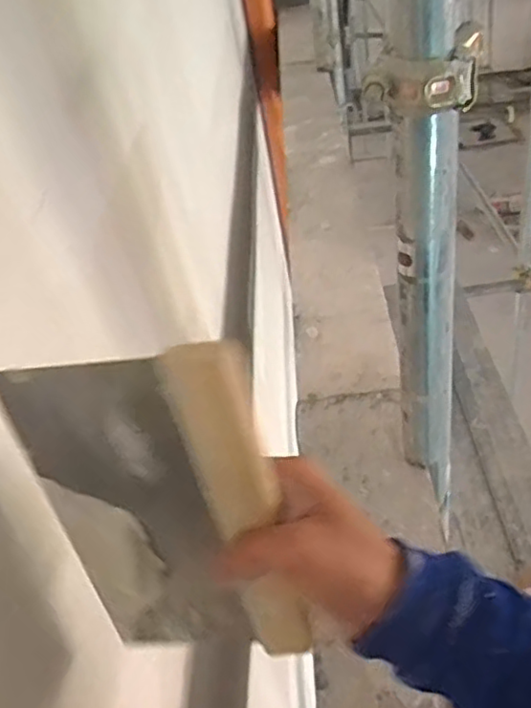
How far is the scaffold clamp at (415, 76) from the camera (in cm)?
49.8
